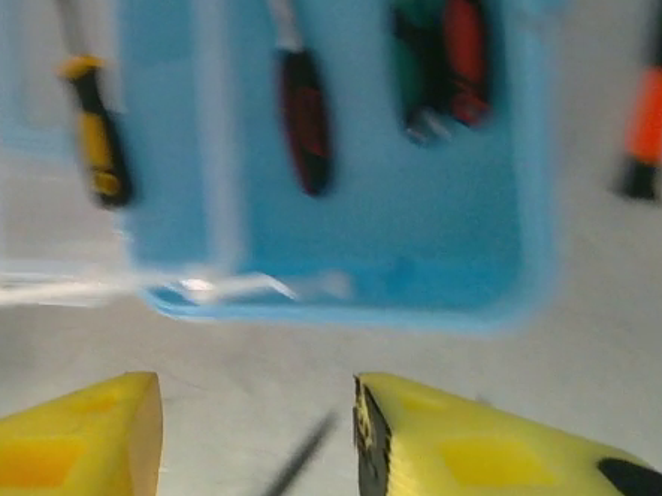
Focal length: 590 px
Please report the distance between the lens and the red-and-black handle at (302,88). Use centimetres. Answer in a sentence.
The camera is separated from the red-and-black handle at (302,88) by 25.8 centimetres.
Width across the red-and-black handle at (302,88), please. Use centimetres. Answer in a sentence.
To fit around the red-and-black handle at (302,88), the fingers should spread 2.1 centimetres.
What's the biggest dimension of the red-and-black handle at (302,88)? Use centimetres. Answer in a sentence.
Taking its longest dimension, the red-and-black handle at (302,88) measures about 6.4 centimetres.
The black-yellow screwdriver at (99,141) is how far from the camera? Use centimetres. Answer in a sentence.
The range from the camera to the black-yellow screwdriver at (99,141) is 22.0 centimetres.
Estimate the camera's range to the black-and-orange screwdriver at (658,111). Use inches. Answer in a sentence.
Seen from the camera, the black-and-orange screwdriver at (658,111) lies at a depth of 8.5 inches.
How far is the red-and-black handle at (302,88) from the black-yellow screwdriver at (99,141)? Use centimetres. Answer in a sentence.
The actual distance between the red-and-black handle at (302,88) and the black-yellow screwdriver at (99,141) is close to 9.2 centimetres.
